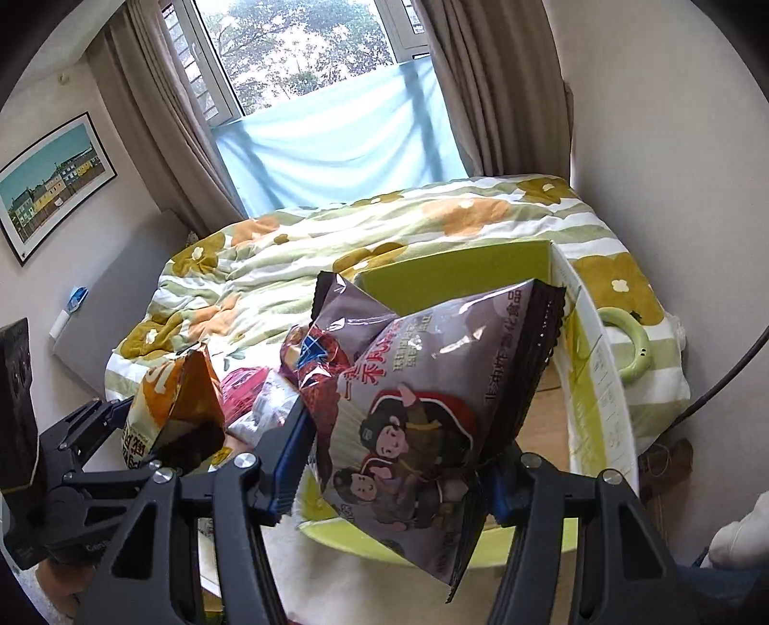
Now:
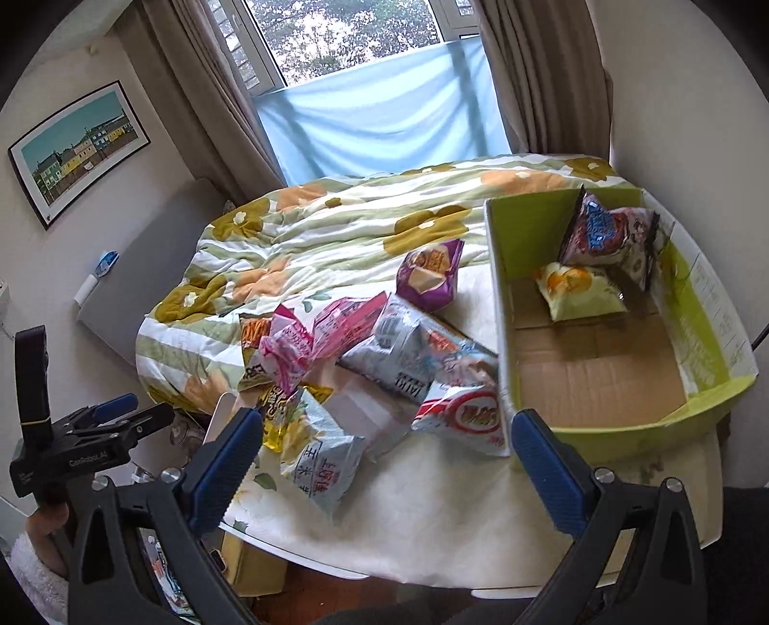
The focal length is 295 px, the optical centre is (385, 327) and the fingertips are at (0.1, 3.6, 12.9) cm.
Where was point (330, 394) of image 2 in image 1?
[229, 454]
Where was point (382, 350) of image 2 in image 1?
[253, 427]
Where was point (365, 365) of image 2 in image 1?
[243, 437]
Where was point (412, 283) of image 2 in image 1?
[287, 361]
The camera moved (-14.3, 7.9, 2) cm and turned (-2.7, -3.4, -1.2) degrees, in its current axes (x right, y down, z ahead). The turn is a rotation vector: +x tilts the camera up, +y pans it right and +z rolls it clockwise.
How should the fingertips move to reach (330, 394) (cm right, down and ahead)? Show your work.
Same point in image 1: (229, 454)
Lens distortion: too large to triangulate
Depth ≈ 36.3 cm
Right of the camera ≈ -7.0 cm
Down from the camera ≈ 8.5 cm
From the fingertips = (right, down, depth) − fingertips = (-7.0, 8.5, 36.3) − (0.1, 3.6, 12.9) = (-7.1, 4.9, 23.4) cm
Between the fingers? no
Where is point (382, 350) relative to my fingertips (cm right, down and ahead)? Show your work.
Same point in image 1: (253, 427)
Lens distortion: too large to triangulate
Depth ≈ 31.3 cm
Right of the camera = (x − centre x) × depth ÷ focal length = (382 − 385) × 31.3 ÷ 295 = -0.3 cm
Down from the camera = (y − centre y) × depth ÷ focal length = (350 − 327) × 31.3 ÷ 295 = 2.4 cm
From the fingertips = (right, down, depth) − fingertips = (-0.3, 2.4, 31.3) − (0.1, 3.6, 12.9) = (-0.4, -1.2, 18.4) cm
Between the fingers? no
